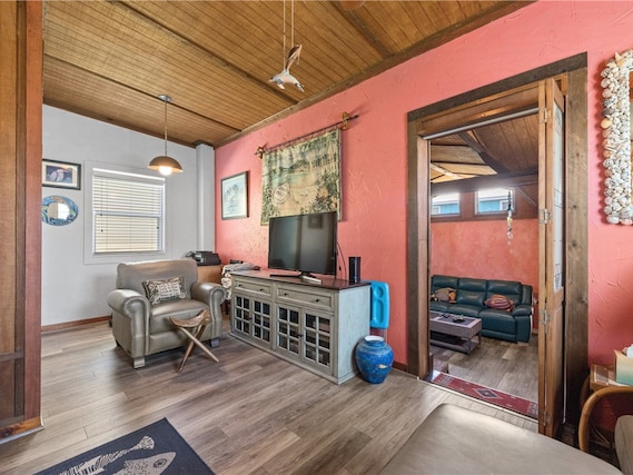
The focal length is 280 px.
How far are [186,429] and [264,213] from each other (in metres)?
2.82

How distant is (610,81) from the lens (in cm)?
166

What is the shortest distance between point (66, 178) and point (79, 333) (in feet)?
6.98

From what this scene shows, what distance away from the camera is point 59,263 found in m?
3.90

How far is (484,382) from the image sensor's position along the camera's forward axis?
2.50 metres

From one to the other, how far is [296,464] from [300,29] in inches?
123

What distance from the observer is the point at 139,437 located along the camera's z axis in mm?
1741

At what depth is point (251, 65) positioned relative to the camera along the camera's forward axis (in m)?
2.90

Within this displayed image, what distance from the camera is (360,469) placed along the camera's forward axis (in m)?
1.50

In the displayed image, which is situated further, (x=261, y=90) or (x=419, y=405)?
(x=261, y=90)

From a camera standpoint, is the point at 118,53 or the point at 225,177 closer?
the point at 118,53

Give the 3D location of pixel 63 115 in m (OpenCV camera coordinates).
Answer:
(-3.49, -1.69, 3.92)

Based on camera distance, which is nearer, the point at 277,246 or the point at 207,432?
the point at 207,432

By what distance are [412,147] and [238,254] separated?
329 cm

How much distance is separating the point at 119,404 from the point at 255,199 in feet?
9.88

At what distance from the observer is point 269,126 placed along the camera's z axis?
13.6 feet

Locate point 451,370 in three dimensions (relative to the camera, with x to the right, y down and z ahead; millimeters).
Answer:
(1323, 1310, 2725)

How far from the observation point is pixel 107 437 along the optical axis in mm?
1747

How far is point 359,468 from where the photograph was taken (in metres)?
1.51

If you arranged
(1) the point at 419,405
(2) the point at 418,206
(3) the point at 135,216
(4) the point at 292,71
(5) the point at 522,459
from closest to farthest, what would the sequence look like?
1. (5) the point at 522,459
2. (1) the point at 419,405
3. (2) the point at 418,206
4. (4) the point at 292,71
5. (3) the point at 135,216

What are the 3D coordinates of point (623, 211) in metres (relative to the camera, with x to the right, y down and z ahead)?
(1.81, -0.15, 1.62)

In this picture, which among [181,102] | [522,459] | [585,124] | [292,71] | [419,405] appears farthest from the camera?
[181,102]

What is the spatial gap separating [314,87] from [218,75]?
3.50 feet
